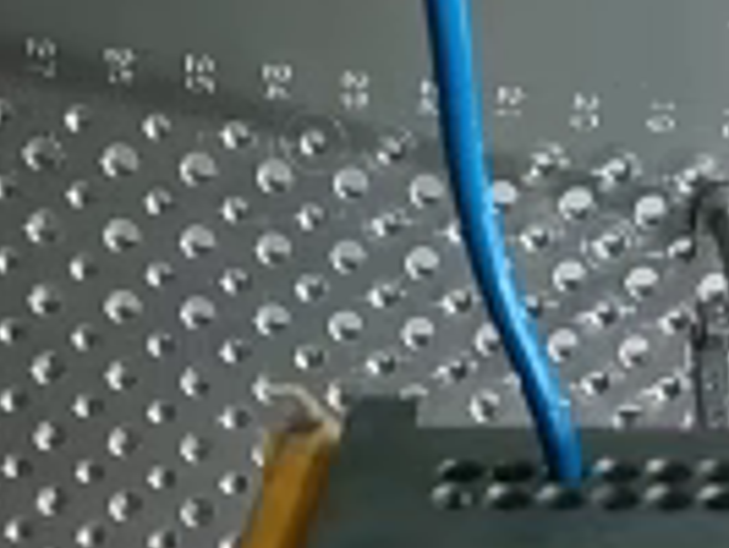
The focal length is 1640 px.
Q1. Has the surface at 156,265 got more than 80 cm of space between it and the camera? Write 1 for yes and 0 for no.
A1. 0

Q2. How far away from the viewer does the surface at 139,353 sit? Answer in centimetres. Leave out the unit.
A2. 46.6

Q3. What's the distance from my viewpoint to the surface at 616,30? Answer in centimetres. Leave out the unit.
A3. 42.3

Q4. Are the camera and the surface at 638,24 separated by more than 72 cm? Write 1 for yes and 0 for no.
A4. 0

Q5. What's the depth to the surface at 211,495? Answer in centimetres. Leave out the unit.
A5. 47.7

